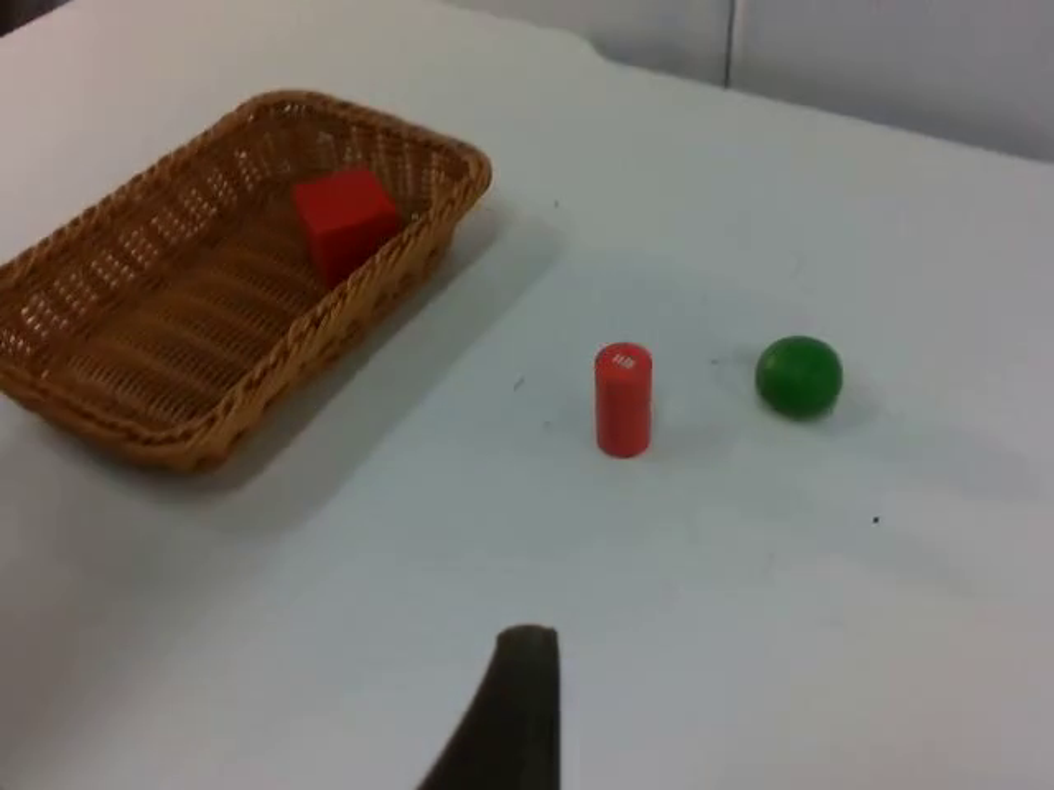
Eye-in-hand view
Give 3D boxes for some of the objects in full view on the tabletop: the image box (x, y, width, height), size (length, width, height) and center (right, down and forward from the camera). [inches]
red cylinder: [595, 342, 57, 116], [1.1, 0.9, 2.4], [1.9, 0.3, 20.3] in
green ball: [756, 336, 87, 84], [1.6, 1.2, 1.5], [5.7, -0.1, 21.0] in

